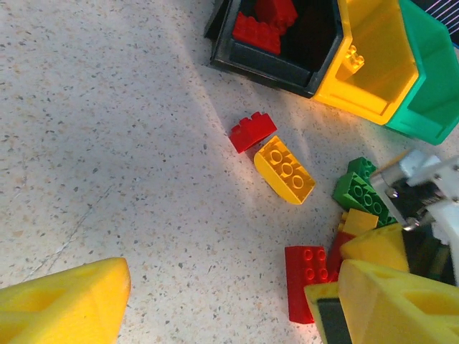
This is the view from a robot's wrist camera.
**Question:** Would the yellow lego @ [285, 170] need to move right or left in this photo to end up aligned with the gripper?
**Answer:** left

**Question:** Is the small red lego @ [252, 132] situated to the left of the gripper?
**Answer:** No

